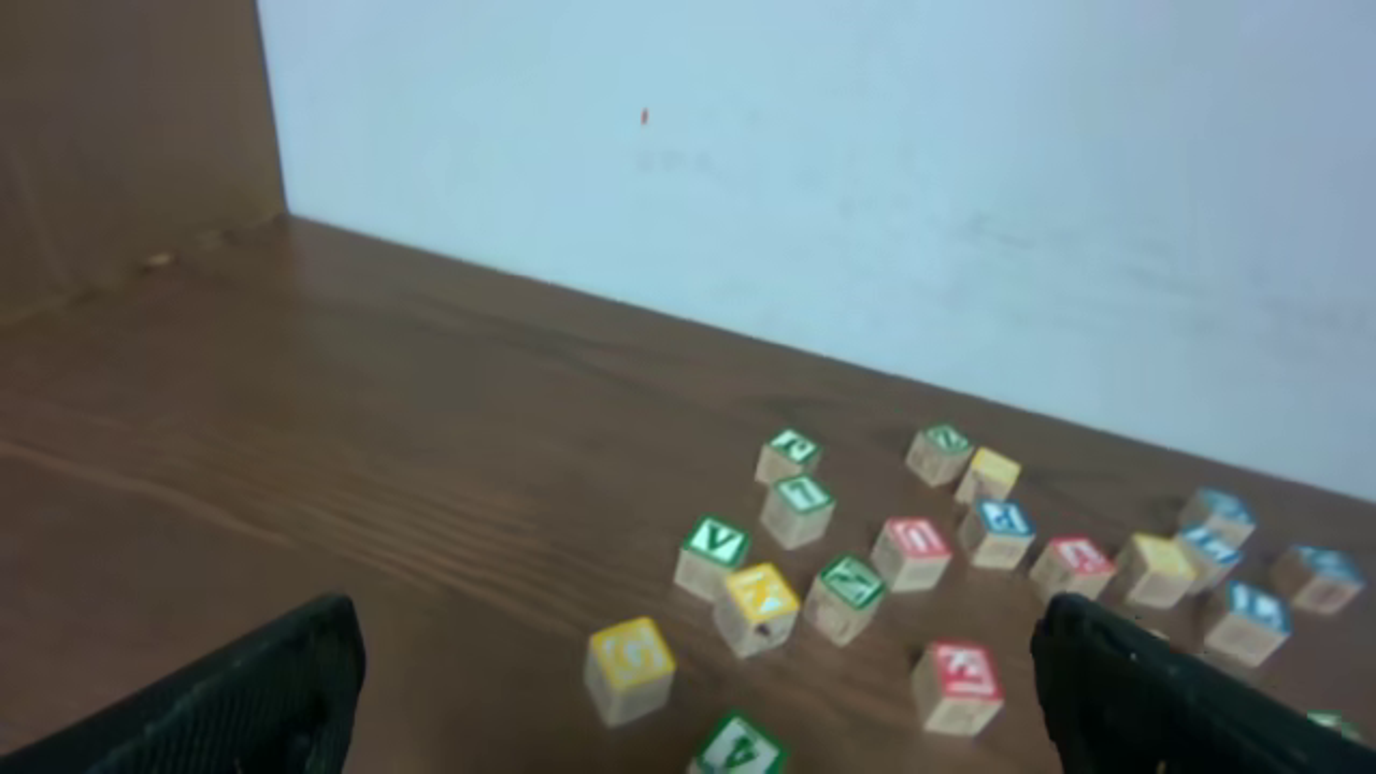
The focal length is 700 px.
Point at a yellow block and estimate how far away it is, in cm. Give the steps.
Pixel: (628, 643)
Endpoints: (602, 666), (663, 639)
Size in pixels = √((663 − 602)² + (666 − 639)²) = 67 px
Real size ≈ 3.0 cm
Distance = focal length × real size / size in pixels = 700 × 3.0 / 67 = 31.3 cm
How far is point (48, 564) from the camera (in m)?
0.330
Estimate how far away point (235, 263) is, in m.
0.591
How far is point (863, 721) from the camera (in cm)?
33.6
